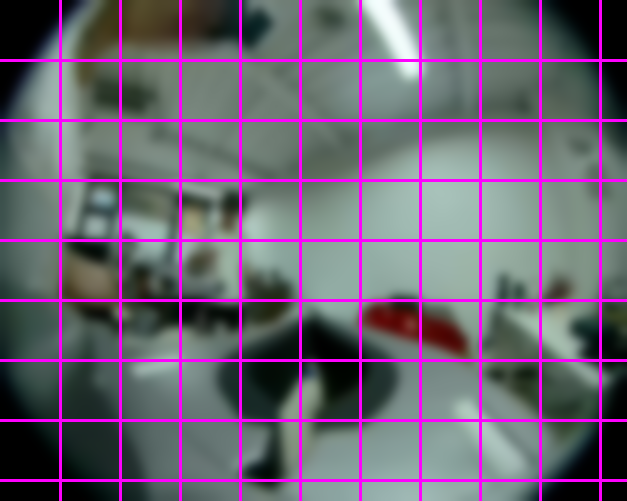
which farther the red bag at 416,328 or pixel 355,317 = pixel 355,317
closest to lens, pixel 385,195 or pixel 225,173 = pixel 385,195
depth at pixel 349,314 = 1.6 m
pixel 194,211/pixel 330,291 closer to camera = pixel 330,291
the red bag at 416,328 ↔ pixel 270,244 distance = 2.6 m
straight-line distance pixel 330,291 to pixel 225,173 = 3.2 m
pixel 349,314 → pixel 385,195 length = 1.4 m
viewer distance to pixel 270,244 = 2.7 m
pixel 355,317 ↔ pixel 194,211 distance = 4.4 m
